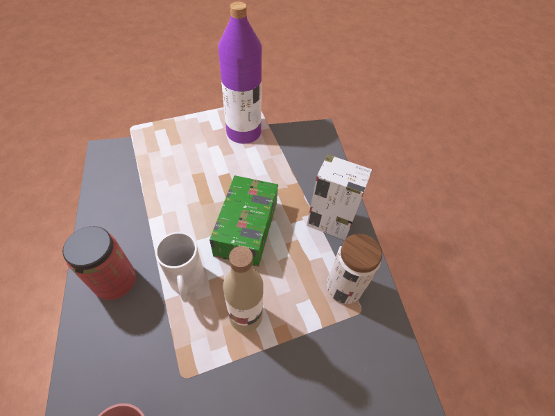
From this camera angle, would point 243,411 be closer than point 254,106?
Yes

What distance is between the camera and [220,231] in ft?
2.218

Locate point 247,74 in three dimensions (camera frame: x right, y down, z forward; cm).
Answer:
(-6.2, -27.2, 74.3)

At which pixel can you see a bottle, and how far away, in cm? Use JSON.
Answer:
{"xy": [241, 77], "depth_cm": 74.5}

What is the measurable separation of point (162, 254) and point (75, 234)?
138 millimetres

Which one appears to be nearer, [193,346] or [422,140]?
[193,346]

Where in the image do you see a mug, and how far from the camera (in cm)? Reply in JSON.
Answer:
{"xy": [177, 255], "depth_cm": 67.9}

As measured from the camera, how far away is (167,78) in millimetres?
2067

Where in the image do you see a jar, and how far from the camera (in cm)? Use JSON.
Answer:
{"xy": [99, 262], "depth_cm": 56.1}

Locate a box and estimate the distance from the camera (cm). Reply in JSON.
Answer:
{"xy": [337, 196], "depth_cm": 65.6}

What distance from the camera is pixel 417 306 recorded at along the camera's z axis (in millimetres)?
1360

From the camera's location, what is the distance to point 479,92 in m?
2.118

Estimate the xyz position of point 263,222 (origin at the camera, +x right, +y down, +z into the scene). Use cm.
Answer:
(-2.7, 2.7, 69.1)

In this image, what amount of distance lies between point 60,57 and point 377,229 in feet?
6.710

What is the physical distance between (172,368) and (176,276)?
0.150 meters

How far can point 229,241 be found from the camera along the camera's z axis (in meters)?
0.664

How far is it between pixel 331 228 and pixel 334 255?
5.5cm

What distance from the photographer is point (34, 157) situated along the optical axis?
1.692m

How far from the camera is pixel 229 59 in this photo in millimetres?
716

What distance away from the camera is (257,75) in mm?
762

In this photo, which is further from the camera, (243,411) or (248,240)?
(248,240)
